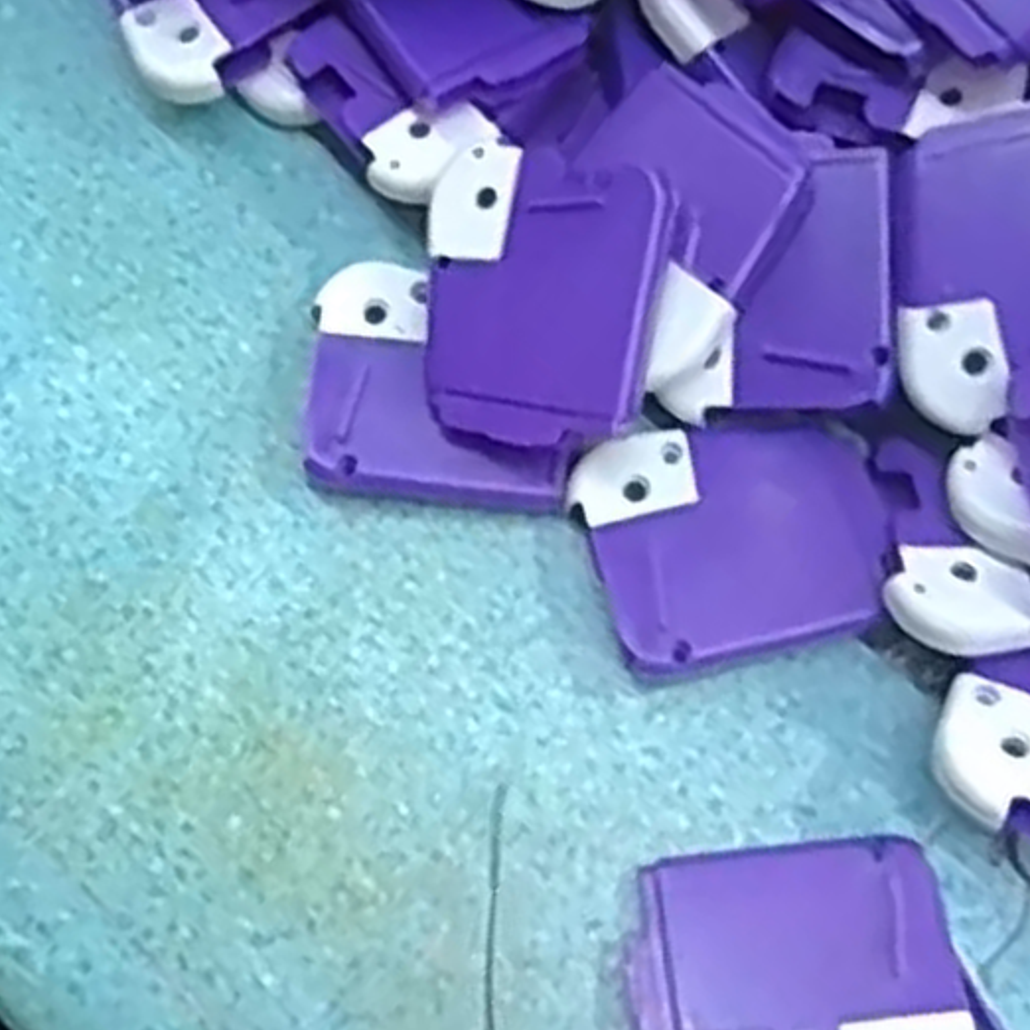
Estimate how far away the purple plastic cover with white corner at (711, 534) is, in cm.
31.9
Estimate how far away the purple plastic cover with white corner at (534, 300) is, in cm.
31.6
